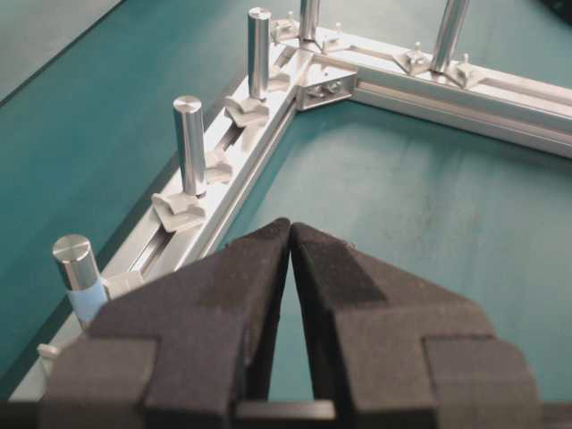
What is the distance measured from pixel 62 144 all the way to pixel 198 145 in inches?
4.98

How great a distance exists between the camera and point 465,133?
1.180ft

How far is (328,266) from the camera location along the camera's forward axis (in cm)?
10.3

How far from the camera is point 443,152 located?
0.347 metres

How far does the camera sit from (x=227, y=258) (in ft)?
0.349

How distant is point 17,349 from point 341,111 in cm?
23.3

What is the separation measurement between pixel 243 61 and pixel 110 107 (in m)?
0.099

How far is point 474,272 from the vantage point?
28.7cm

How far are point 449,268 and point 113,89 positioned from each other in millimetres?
236

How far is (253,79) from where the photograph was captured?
0.310 m

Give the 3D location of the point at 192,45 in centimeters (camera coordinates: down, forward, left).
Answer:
(-11.9, 40.8, 6.0)

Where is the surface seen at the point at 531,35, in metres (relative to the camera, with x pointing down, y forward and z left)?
(-0.139, 0.446, -0.201)

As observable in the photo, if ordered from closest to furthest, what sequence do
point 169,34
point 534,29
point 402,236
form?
point 402,236 → point 169,34 → point 534,29

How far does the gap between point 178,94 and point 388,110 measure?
13.7 centimetres

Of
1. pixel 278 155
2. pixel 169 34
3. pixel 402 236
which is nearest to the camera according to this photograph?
pixel 402 236

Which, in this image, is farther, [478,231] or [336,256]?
[478,231]

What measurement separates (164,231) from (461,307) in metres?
0.194

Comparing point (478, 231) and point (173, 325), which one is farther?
point (478, 231)

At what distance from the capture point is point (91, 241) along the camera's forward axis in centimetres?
28.5

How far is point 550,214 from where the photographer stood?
0.317 meters

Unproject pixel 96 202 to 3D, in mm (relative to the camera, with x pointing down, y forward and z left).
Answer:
(-5, 303, 96)

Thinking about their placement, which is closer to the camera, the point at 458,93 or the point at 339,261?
the point at 339,261

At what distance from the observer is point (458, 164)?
34.0 cm
